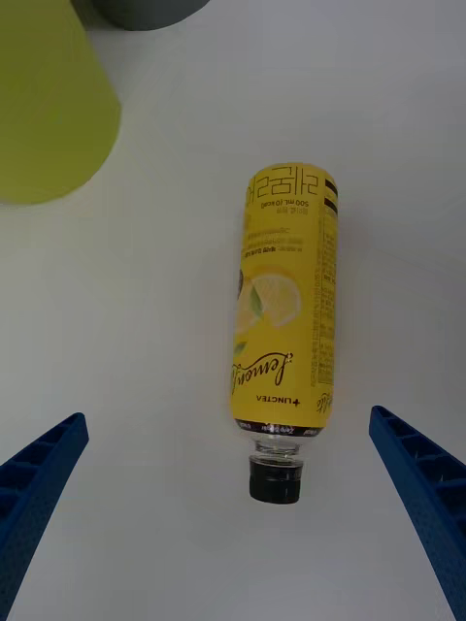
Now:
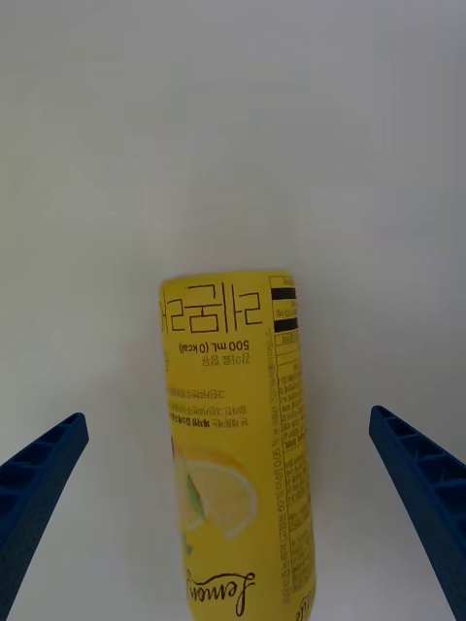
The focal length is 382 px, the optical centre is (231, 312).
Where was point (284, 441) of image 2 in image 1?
[323, 272]
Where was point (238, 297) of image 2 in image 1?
[305, 176]
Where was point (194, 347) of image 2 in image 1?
[272, 203]
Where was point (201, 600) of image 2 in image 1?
[248, 380]
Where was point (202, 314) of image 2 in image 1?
[280, 183]
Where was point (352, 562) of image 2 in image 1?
[360, 416]
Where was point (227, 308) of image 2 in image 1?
[297, 180]
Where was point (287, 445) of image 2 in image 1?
[325, 277]
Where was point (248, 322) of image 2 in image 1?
[309, 191]
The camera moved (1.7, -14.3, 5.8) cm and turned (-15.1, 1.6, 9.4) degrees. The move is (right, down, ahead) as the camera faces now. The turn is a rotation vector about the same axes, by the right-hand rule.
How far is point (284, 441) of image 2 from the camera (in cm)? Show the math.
Same point in image 1: (323, 272)
Lens distortion: small
Corrected for the turn = (323, 272) rotated by (15.1, -1.6, -9.4) degrees = (301, 151)
Parallax in y = 151 - 441 = -290 px
Pixels from centre = 151 - 312 = -161 px
Depth = (focal length * move down - pixels from centre * move ahead) / parallax = (382 * (-14.3) - (-161) * 5.8) / (-290) = (-5462.6 - (-933.8)) / (-290) = -4528.8 / (-290) = 15.6 cm
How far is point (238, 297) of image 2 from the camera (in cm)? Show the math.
Same point in image 1: (305, 176)
Lens distortion: small
Corrected for the turn = (305, 176) rotated by (15.1, -1.6, -9.4) degrees = (269, 37)
Parallax in y = 37 - 297 = -260 px
Pixels from centre = 37 - 312 = -275 px
Depth = (focal length * move down - pixels from centre * move ahead) / parallax = (382 * (-14.3) - (-275) * 5.8) / (-260) = (-5462.6 - (-1595)) / (-260) = -3867.6 / (-260) = 14.9 cm
